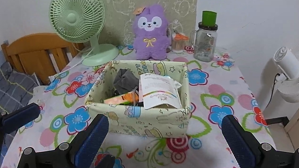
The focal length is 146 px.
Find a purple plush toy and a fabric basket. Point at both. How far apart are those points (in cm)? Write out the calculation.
Purple plush toy: at (150, 32), depth ≈ 51.3 cm
Fabric basket: at (142, 121), depth ≈ 24.9 cm
Difference across the image ≈ 24.1 cm
Depth difference = 51.3 − 24.9 = 26.4 cm
Total distance = √(difference across the image² + depth difference²) = √(24.1² + 26.4²) = 35.7 cm
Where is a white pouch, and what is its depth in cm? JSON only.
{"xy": [160, 89], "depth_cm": 26.4}
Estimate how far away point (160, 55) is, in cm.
53.7
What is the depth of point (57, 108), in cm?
34.0
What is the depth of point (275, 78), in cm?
55.6
